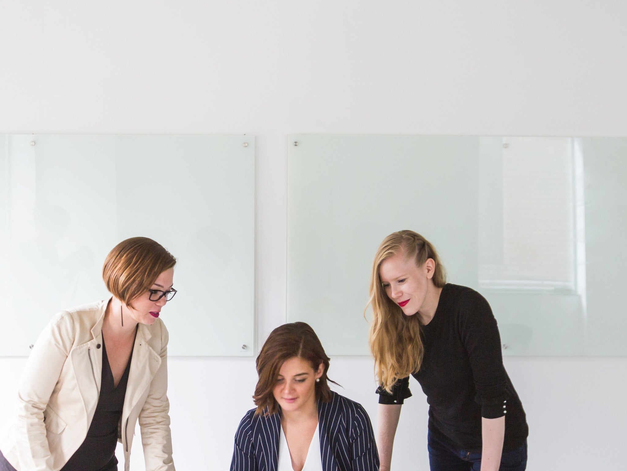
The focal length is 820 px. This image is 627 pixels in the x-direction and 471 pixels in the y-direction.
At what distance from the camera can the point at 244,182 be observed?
356 centimetres

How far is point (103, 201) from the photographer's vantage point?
11.7ft

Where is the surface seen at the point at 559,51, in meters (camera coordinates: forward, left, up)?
(3.57, -1.08, 0.81)

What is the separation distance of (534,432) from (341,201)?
131cm

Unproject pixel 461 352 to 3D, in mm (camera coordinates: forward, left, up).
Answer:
(2808, -501, -391)

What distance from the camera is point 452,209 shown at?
359 cm

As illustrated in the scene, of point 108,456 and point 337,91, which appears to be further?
point 337,91

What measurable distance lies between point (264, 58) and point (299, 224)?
0.74 meters

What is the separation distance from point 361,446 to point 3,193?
1.97 meters

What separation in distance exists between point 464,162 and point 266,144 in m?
0.87

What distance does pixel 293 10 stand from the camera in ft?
11.6

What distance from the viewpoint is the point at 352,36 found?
3551mm

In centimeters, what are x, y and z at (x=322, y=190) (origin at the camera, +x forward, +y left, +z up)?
(357, -4, 20)

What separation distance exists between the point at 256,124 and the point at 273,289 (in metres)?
0.72

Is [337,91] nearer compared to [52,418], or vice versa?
[52,418]

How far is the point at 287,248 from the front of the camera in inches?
141

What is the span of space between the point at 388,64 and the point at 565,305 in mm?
1305

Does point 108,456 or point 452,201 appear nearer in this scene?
point 108,456

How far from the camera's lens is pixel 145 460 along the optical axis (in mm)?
2870

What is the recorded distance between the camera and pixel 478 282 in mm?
3620

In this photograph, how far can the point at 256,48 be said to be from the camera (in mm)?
3545
